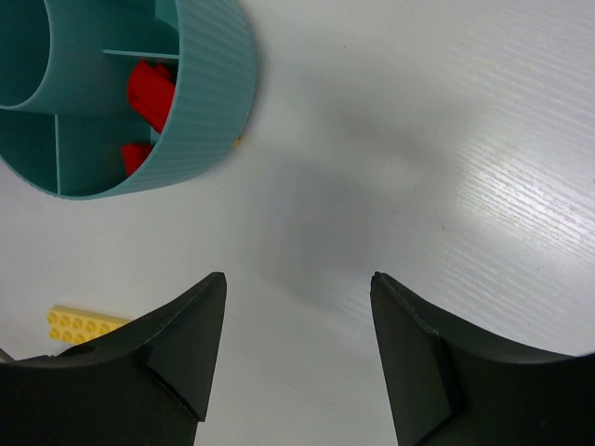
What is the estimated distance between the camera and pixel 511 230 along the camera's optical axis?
0.687ft

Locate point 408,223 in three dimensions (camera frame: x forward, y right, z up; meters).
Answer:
(0.228, 0.065, 0.003)

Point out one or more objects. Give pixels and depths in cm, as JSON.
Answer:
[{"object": "dish wall", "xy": [209, 102], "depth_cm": 18.2}]

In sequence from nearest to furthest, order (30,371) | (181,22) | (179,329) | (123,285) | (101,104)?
(30,371), (179,329), (181,22), (101,104), (123,285)

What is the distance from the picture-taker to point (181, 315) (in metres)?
0.097

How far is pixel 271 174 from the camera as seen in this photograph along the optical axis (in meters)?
0.251

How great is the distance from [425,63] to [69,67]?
0.179 m

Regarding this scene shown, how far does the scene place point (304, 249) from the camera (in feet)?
0.833

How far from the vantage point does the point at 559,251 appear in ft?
0.668

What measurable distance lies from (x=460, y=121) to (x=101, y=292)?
32.0cm

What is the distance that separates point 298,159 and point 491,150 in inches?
4.55

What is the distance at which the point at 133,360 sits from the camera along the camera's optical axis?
0.222ft

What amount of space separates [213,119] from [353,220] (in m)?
0.107

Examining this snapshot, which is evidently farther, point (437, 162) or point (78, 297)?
point (78, 297)

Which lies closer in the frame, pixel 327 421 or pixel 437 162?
pixel 437 162

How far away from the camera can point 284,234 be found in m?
0.257

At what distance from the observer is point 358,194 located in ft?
0.770

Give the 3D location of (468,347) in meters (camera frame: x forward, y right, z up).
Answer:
(0.073, 0.033, -0.024)
